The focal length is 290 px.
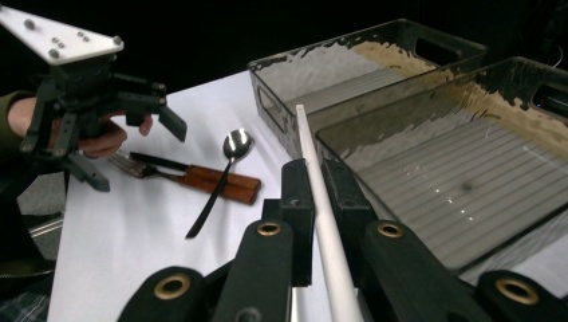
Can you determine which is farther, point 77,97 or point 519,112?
point 519,112

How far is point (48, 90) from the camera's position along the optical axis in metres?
0.270

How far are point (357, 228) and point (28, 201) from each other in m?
1.795

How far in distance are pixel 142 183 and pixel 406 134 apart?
0.316 metres

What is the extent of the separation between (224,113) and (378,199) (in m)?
0.313

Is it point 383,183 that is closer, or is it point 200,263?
point 200,263

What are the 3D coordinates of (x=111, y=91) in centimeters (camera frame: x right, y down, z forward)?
(-17.8, -7.2, 30.0)

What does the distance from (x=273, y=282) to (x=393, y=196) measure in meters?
0.264

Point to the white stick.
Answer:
(315, 181)

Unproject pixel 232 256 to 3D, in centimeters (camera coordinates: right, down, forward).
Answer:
(-4.7, 8.7, 26.5)

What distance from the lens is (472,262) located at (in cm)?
15.6

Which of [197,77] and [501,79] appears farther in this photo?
[197,77]

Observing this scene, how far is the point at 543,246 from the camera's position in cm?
22.7

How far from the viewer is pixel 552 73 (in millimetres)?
298

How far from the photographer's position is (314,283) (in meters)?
0.237

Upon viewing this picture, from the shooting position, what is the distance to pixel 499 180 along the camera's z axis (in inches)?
11.40

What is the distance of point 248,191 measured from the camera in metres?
0.310

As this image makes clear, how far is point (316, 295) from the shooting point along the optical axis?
0.752 ft
